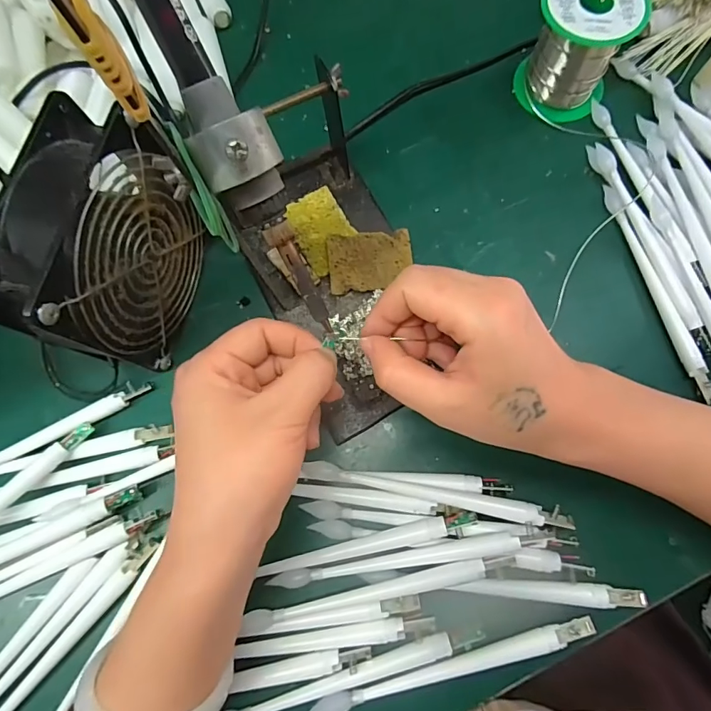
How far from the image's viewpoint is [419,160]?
325 mm

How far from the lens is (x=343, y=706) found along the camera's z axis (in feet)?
0.81

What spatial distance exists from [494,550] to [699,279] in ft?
0.72

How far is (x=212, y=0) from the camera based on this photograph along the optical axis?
349mm

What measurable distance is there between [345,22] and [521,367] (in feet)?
1.10

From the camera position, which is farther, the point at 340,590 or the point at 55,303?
the point at 340,590

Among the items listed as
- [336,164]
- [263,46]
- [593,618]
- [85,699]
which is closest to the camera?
[85,699]

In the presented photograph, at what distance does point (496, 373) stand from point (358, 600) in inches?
6.24

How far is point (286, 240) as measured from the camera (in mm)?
188

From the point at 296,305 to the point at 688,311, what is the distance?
10.12 inches

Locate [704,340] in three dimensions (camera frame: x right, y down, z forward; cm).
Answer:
(22.5, -1.0, 27.6)

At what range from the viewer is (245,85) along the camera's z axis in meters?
0.34

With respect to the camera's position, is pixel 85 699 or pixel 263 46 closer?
pixel 85 699

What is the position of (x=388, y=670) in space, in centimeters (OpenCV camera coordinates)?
(1.8, 16.8, 24.7)

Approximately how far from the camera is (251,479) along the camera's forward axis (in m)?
0.19

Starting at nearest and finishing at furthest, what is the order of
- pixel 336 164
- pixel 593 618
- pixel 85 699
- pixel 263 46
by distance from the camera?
pixel 85 699, pixel 593 618, pixel 336 164, pixel 263 46

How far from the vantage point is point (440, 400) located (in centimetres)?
20.2

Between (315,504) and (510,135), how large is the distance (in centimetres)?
29.9

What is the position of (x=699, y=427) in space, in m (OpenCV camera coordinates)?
(0.175, 0.036, 0.221)

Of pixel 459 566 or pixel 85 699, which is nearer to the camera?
pixel 85 699

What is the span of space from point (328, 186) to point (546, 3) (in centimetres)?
18.1

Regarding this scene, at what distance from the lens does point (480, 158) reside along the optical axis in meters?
0.32

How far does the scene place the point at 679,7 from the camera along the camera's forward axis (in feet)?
1.00
